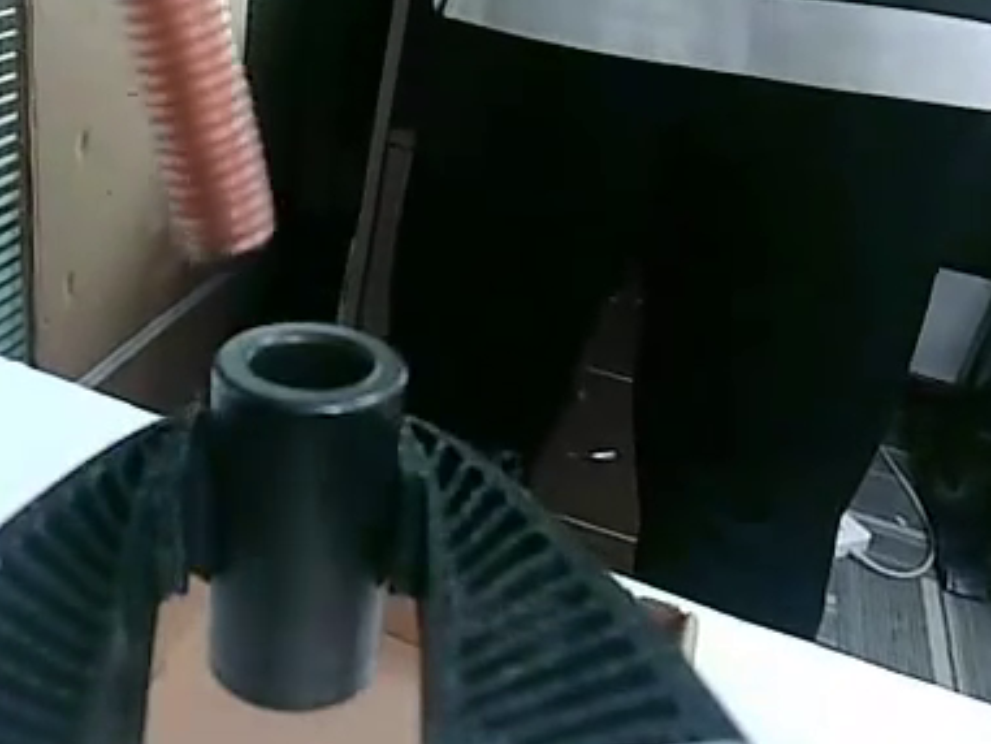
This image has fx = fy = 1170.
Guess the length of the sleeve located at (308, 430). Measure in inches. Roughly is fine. 2 inches
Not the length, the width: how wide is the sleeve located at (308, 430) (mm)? 22 millimeters
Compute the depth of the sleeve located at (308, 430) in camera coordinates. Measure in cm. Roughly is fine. 13 centimeters
